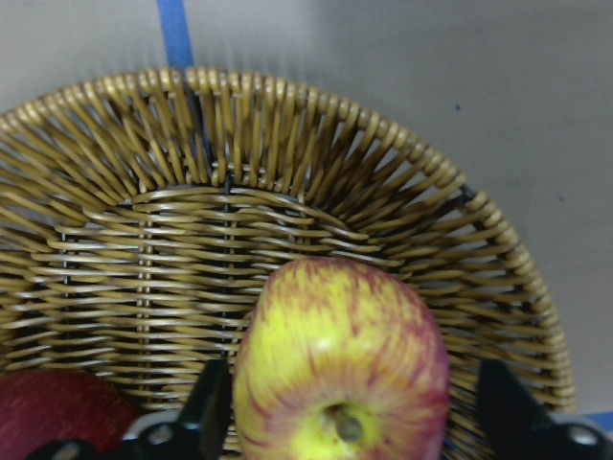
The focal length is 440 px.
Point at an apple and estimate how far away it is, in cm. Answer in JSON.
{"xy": [341, 369], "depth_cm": 11.1}
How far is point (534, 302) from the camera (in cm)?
14.9
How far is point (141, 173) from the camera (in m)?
0.17
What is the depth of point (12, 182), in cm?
15.8
